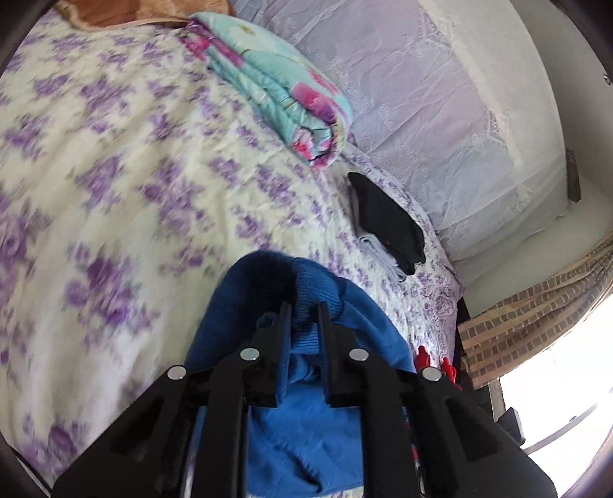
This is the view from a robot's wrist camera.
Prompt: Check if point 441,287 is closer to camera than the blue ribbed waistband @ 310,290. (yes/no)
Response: No

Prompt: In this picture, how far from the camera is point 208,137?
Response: Approximately 22.9 cm

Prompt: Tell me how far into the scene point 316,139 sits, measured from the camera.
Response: Approximately 40.3 cm

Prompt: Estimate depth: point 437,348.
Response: Approximately 73.4 cm

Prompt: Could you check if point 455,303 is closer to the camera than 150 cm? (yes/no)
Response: Yes

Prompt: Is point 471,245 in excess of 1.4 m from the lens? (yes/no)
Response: No

